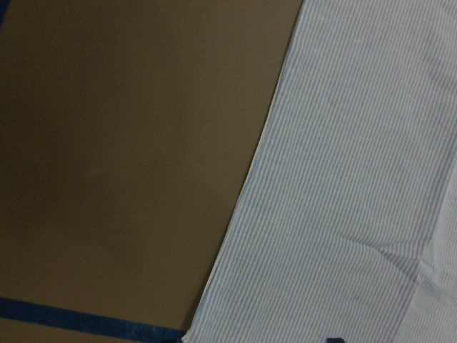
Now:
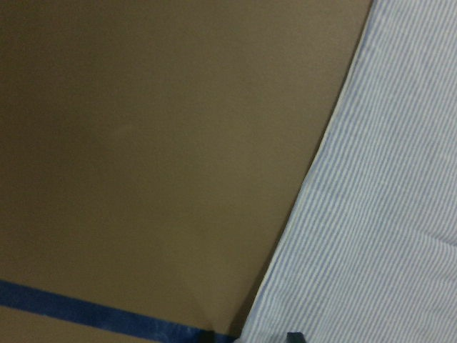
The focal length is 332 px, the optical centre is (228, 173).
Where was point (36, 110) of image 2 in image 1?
[20, 157]
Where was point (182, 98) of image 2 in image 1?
[135, 141]
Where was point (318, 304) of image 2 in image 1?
[255, 298]
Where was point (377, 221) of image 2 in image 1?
[299, 228]
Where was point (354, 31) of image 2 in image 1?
[270, 81]
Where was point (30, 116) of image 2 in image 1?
[15, 162]
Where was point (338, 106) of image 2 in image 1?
[261, 140]
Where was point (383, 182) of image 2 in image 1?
[302, 197]
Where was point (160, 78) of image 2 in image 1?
[116, 127]
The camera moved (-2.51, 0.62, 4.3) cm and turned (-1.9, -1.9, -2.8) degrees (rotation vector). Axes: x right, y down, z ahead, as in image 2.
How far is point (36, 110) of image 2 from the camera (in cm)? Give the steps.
Match in image 1: (20, 157)
Lens distortion: small
Without the rotation = (20, 157) rotated by (1.9, 1.9, 2.8) degrees = (36, 137)
Shift in y = 137 - 110 = 27 px
Pixels from centre = 137 - 173 = -36 px
Depth = (focal length * move down - pixels from centre * move ahead) / shift = (332 * 0.62 - (-36) * 4.3) / 27 = (205.84 - (-154.8)) / 27 = 360.64 / 27 = 13.4 cm
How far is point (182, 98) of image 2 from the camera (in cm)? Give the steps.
Match in image 1: (135, 141)
Lens distortion: small
Without the rotation = (135, 141) rotated by (1.9, 1.9, 2.8) degrees = (148, 126)
Shift in x = 148 - 182 = -34 px
Pixels from centre = 148 - 228 = -80 px
Depth = (focal length * move right - pixels from centre * move ahead) / shift = (332 * (-2.51) - (-80) * 4.3) / (-34) = (-833.32 - (-344)) / (-34) = -489.32 / (-34) = 14.4 cm
